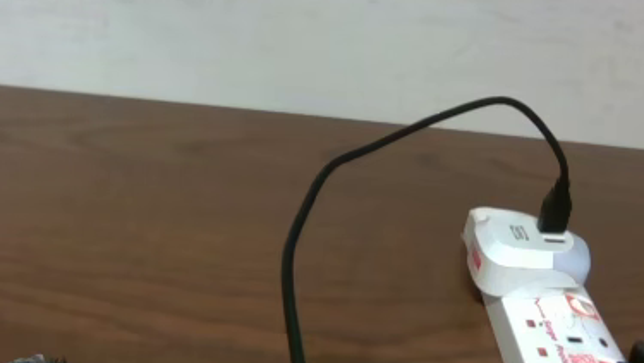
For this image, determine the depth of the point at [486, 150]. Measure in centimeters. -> That's 57.6 cm.
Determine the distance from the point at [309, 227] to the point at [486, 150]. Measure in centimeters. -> Roughly 24.1 cm.
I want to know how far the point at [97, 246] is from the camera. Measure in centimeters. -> Roughly 38.9 cm from the viewpoint.
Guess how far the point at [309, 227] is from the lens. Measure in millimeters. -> About 431 mm from the camera.
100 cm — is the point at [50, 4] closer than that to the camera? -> yes
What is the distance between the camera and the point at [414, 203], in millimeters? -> It's 475 mm away.
